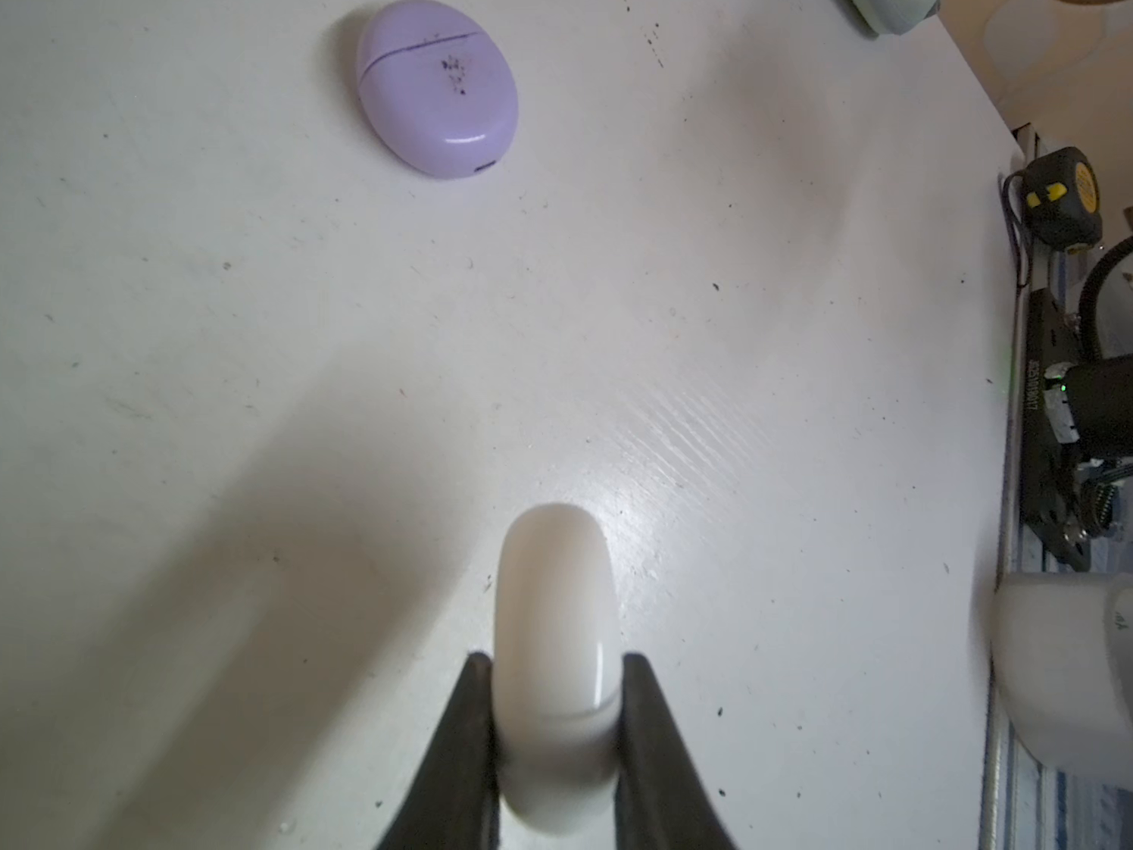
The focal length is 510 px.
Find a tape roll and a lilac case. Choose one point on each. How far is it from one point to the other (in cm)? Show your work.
Tape roll: at (1107, 689), depth: about 23.0 cm
Lilac case: at (437, 87), depth: about 14.5 cm
Offset in the image plane: about 35.2 cm
Depth offset = 23.0 - 14.5 = 8.5 cm
Distance = sqrt(offset in the image plane^2 + depth offset^2) = sqrt(35.2^2 + 8.5^2) = 36.2 cm
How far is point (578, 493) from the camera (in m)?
0.165
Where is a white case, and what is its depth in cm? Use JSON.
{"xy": [553, 610], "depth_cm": 7.7}
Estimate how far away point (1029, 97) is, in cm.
49.4
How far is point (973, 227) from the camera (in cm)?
37.7
